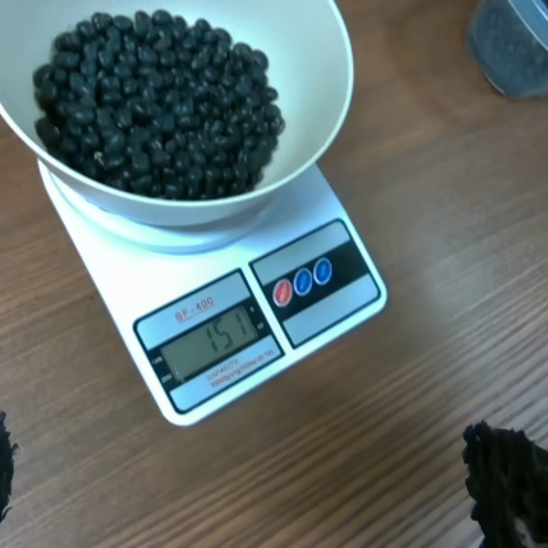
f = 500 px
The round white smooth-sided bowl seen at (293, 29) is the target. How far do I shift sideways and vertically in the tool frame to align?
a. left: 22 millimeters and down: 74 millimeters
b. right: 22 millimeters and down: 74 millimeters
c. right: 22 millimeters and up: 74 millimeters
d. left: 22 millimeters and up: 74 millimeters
c
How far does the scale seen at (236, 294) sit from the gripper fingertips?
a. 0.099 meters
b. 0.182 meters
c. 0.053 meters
b
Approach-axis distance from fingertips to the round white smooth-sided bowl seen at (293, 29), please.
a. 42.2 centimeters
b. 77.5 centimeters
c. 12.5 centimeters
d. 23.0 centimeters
d
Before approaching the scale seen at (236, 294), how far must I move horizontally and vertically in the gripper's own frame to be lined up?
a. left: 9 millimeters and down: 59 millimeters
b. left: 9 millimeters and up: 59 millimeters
a
